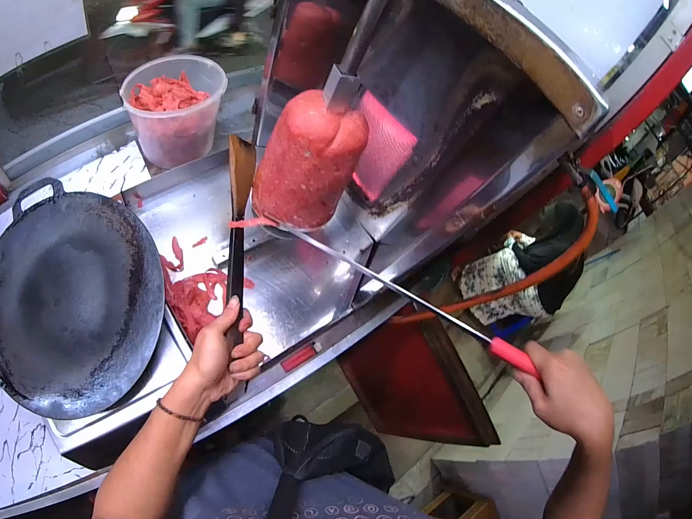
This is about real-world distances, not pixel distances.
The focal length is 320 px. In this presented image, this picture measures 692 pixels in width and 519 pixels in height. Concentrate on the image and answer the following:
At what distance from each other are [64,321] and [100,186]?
364 mm

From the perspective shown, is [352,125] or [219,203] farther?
[219,203]

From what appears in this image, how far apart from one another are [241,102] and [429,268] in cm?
61.6

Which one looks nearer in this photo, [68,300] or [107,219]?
[68,300]

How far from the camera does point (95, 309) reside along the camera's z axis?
33.1cm

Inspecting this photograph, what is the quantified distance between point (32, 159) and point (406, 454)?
80.52 inches

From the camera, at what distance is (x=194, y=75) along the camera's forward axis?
0.560 metres

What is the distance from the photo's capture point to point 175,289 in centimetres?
48.5

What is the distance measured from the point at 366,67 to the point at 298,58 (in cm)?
18.2

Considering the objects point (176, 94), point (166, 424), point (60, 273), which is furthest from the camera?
point (176, 94)

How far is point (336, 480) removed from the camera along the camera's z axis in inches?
13.34

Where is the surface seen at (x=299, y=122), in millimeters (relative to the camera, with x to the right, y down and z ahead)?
(-47, -147, 317)

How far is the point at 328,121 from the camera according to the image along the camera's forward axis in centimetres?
32.2

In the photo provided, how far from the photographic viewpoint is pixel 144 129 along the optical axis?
49.3 cm

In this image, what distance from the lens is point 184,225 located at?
535mm

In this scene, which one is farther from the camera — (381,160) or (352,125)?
(381,160)

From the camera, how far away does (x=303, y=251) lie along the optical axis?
59.7cm

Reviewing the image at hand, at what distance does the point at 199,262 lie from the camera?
51.3 centimetres

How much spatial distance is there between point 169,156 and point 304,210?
376 millimetres

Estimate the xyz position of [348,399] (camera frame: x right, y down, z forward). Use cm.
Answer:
(2.6, 68.5, 147.2)

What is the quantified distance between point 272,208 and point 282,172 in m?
0.069

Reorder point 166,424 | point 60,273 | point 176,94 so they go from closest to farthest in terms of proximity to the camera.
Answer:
point 166,424
point 60,273
point 176,94

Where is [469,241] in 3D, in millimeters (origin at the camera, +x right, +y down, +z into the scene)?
(252, -36, 618)
